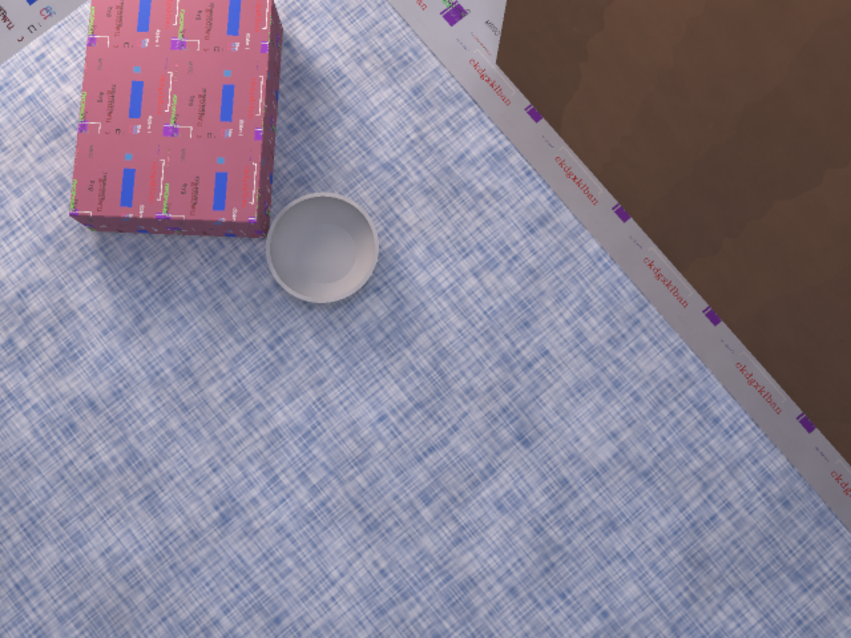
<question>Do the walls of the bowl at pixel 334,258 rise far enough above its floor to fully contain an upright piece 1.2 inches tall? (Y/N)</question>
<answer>N.</answer>
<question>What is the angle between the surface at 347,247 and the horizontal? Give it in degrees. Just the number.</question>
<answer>1</answer>
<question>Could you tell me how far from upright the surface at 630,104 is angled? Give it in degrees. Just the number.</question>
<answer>0</answer>
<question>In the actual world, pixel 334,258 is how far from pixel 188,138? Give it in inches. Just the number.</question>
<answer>5.5</answer>
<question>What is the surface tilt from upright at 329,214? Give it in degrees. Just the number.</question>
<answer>53</answer>
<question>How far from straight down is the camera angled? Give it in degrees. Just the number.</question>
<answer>9</answer>
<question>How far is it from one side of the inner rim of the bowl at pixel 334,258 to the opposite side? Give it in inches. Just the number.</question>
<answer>3.1</answer>
